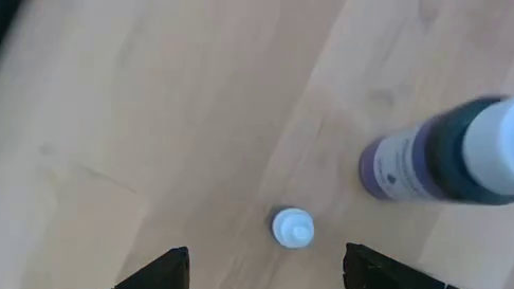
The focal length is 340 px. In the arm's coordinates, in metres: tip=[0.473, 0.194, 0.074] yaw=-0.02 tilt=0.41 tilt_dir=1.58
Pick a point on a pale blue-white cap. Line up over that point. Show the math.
Pale blue-white cap: pixel (294, 222)
Going straight down, the gripper lands at: (253, 238)
Offset right in the picture ≈ 0.016 m
Offset up in the picture ≈ 0.008 m
Picture right, in the arm's axes = (cos(yaw), sin(yaw)) = (cos(-0.02), sin(-0.02)) = (1.000, -0.020)
Picture up, in the arm's axes = (-sin(yaw), cos(yaw)) = (0.020, 1.000)
Move = offset right · picture right + offset up · picture up = 0.016 · (1.000, -0.020) + 0.008 · (0.020, 1.000) = (0.016, 0.008) m
Goal = tip + move = (0.473, 0.194) + (0.016, 0.008) = (0.489, 0.202) m
Distance to move = √(0.016² + 0.008²) = 0.018 m
Already lined up (within 0.02 m)? 0.018 < 0.02, so yes
